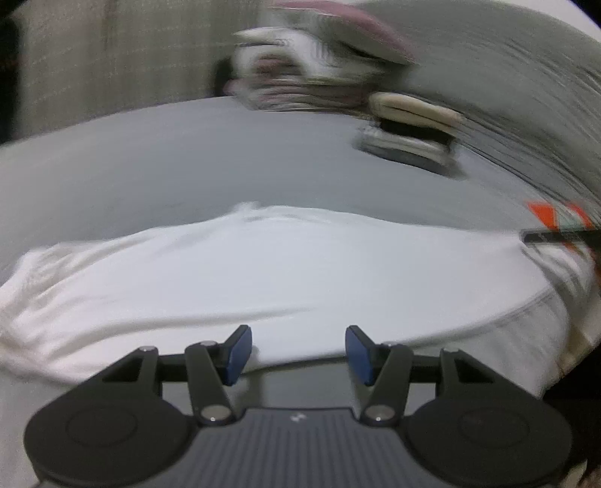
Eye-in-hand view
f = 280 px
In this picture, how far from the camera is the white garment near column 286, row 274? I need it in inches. That's 8.9 inches.
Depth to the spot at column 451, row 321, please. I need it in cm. The spot at column 451, row 321 sits about 19.8 centimetres away.
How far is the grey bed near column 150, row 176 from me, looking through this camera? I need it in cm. I'd estimate 37.6 centimetres.
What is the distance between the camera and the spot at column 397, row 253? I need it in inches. Estimated at 10.4 inches.
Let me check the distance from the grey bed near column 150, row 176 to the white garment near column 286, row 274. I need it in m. It comes to 0.301 metres.
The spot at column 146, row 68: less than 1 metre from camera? no
